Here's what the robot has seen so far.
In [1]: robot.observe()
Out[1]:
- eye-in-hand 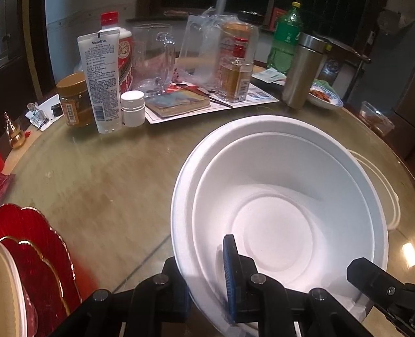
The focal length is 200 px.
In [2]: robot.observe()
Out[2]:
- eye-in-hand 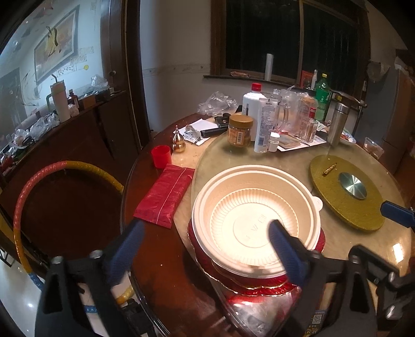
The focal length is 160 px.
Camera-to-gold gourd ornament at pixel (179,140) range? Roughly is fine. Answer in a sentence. I'd say 461 mm.
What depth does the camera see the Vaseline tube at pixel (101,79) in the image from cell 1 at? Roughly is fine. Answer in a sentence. It's roughly 224 mm from the lens.
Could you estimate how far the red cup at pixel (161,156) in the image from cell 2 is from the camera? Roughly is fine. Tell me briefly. About 401 mm from the camera.
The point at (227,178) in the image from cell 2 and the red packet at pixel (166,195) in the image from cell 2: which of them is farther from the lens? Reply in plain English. Looks like the red packet at pixel (166,195) in the image from cell 2.
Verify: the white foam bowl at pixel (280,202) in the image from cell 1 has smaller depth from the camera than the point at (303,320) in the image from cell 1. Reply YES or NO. NO.
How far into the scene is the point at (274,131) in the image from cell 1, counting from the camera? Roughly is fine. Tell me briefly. 139 mm.
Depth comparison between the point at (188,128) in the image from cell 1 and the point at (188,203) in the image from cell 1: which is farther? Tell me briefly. the point at (188,128) in the image from cell 1
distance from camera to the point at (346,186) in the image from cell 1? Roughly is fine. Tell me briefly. About 132 mm.
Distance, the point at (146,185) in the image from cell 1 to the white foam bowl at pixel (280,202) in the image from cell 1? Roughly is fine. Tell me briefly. About 172 mm, straight-line.
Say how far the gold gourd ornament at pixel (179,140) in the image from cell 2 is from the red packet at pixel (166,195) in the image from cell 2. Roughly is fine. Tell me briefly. Close to 198 mm.
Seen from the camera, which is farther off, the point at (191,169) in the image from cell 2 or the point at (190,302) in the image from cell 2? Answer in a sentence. I think the point at (191,169) in the image from cell 2.
